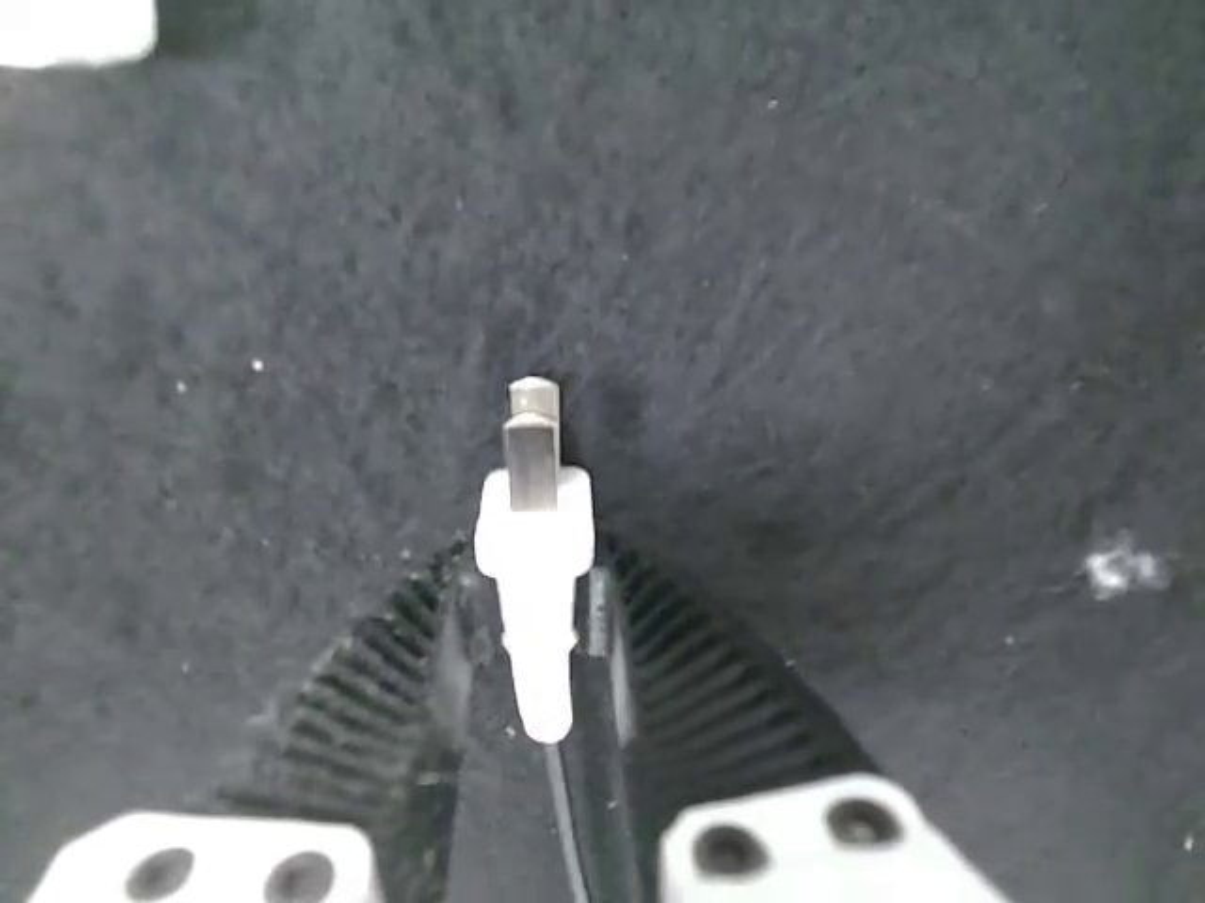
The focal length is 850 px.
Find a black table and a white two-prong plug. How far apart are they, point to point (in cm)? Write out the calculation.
Black table: at (904, 283), depth ≈ 10.7 cm
White two-prong plug: at (537, 493), depth ≈ 11.2 cm
Difference across the image ≈ 5.3 cm
Depth difference = 11.2 - 10.7 = 0.5 cm
Total distance = √(difference across the image² + depth difference²) = √(5.3² + 0.5²) = 5.3 cm
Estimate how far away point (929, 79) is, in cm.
9.8
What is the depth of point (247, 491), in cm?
12.3
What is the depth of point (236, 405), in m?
0.117
